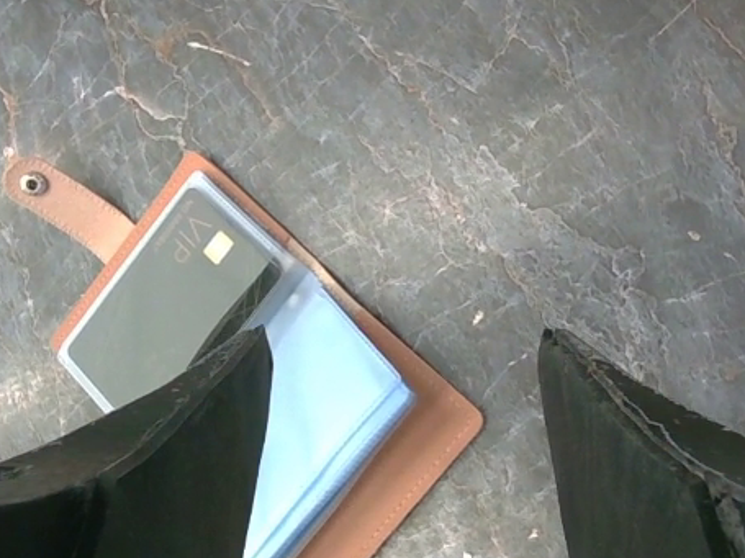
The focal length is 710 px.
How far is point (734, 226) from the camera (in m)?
0.22
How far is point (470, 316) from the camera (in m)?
0.24
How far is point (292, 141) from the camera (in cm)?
27.7
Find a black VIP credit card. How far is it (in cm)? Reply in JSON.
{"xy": [195, 279], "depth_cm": 26.8}
